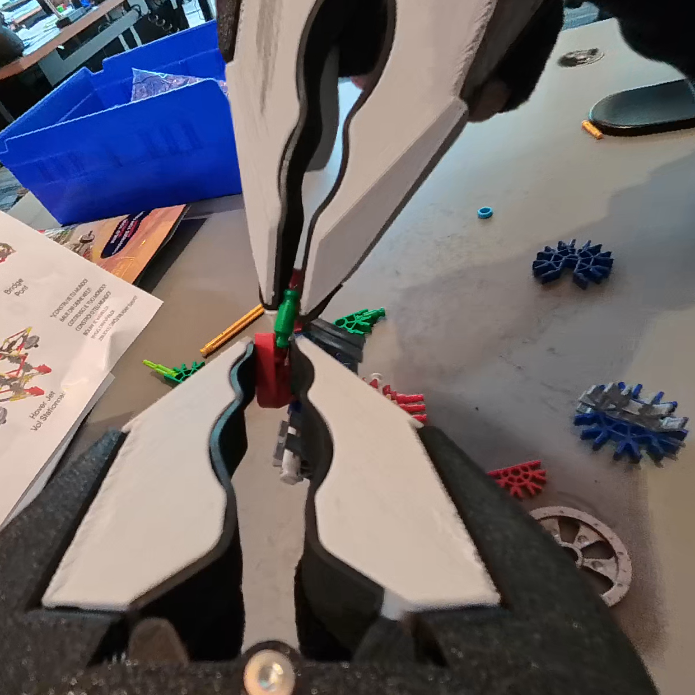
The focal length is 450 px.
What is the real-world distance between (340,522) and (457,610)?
2.1cm

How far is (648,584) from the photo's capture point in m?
0.170

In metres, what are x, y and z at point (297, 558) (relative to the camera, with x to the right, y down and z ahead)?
(-0.024, 0.095, 0.194)

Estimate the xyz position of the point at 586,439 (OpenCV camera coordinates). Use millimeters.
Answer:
(101, 42, 212)

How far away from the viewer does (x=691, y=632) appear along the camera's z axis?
159 millimetres

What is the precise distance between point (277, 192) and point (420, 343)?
6.42 inches

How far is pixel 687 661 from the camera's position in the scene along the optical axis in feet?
0.503

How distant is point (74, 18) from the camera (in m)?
1.962

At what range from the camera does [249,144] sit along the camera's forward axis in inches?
4.86

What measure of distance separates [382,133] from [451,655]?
0.107 m

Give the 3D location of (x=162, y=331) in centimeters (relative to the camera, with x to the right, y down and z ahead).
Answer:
(-14.4, -1.2, 32.9)

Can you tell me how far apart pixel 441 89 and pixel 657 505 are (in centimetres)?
17.1

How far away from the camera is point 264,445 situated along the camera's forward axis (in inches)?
9.42

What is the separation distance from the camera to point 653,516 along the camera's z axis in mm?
186

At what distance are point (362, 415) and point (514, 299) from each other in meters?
0.204

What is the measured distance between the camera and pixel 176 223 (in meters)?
0.392

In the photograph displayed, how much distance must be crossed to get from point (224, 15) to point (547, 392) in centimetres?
19.9

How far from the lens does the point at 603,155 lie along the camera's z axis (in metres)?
0.358
